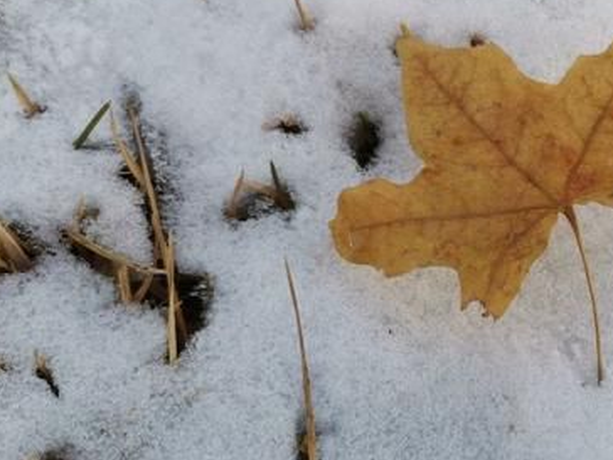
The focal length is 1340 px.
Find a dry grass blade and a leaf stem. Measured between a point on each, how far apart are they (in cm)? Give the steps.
Dry grass blade: at (149, 186), depth ≈ 32.2 cm
Leaf stem: at (591, 290), depth ≈ 30.7 cm
Gap in the image plane ≈ 10.8 cm
Depth gap = 32.2 - 30.7 = 1.5 cm
Straight-line distance = √(gap in the image plane² + depth gap²) = √(10.8² + 1.5²) = 10.9 cm
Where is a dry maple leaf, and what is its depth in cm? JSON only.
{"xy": [512, 162], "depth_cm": 30.7}
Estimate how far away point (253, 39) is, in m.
0.356
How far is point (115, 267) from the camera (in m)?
0.326
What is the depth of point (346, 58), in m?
0.355
